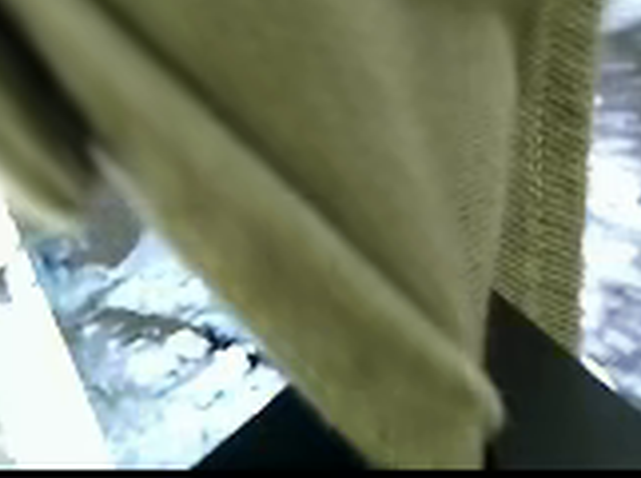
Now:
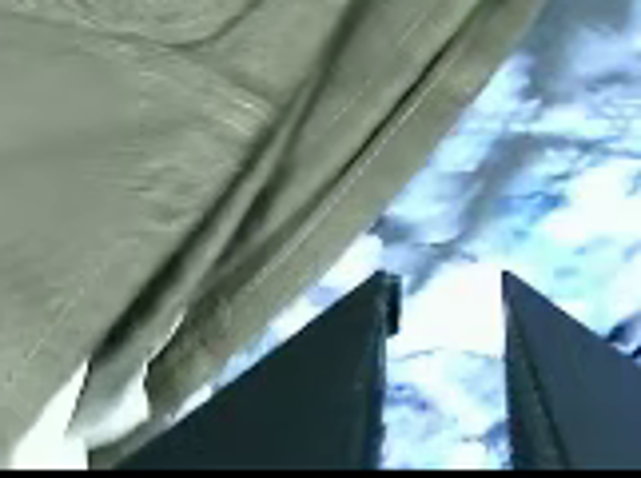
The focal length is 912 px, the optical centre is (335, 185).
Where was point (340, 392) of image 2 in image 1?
on the gripper
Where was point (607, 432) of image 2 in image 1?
on the gripper
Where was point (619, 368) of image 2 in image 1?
on the gripper
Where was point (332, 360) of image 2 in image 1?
on the gripper
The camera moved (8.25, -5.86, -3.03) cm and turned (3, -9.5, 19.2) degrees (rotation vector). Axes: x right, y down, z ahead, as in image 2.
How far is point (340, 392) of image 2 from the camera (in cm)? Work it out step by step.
In image 1: it moves with the camera, so can't triangulate
Depth by eye ≈ 10.9 cm
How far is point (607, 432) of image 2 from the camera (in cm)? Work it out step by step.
In image 1: it moves with the camera, so can't triangulate
Depth by eye ≈ 11.5 cm
